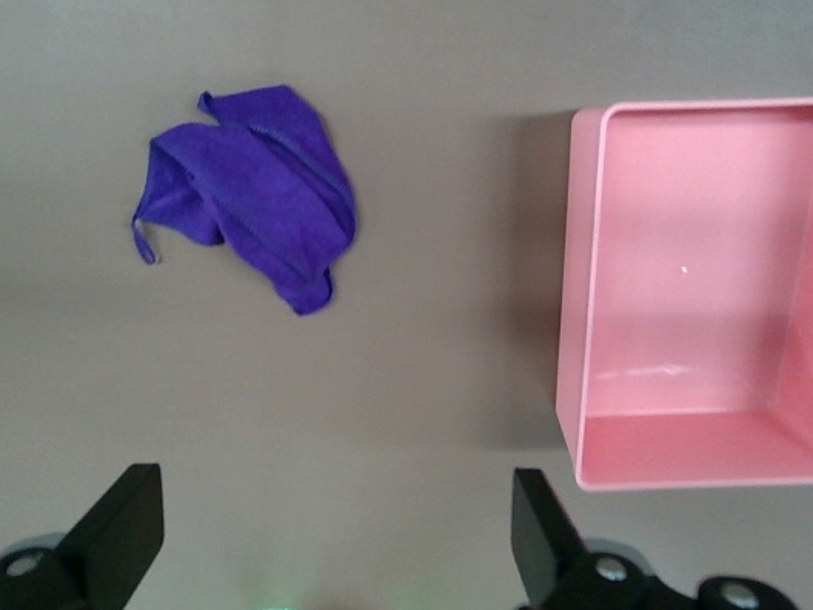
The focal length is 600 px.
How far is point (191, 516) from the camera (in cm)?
64.4
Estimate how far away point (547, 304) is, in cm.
57.0
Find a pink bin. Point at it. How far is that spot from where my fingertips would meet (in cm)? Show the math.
Where the fingertips would meet: pixel (343, 479), depth: about 16.4 cm
Pink bin: pixel (715, 318), depth: about 57.0 cm
Ahead = object depth - fingertip depth = 57.0 - 16.4 = 40.6 cm
Right of the fingertips: about 33.1 cm
Down from the fingertips: about -0.6 cm
Total distance = sqrt(ahead^2 + right^2 + down^2) = sqrt(40.6^2 + 33.1^2 + (-0.6)^2) = 52.4 cm
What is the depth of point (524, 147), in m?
0.53
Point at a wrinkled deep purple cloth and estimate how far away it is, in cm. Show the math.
Pixel: (257, 182)
Edge pixels: (149, 151), (355, 220)
Span in pixels = sqrt((355 - 149)^2 + (220 - 151)^2) = 217 px
True span: about 19.1 cm
Distance from the camera = focal length * true span / span in pixels = 600 * 19.1 / 217 = 52.8 cm
